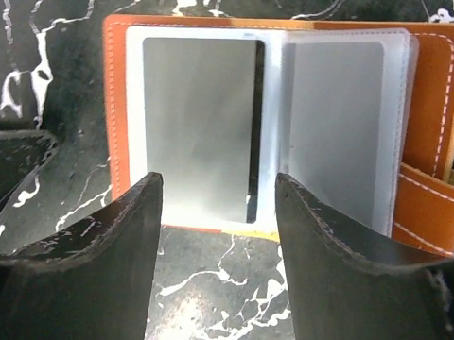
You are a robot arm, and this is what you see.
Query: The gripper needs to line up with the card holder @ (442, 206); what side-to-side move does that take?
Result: Looks like 0.072 m right.
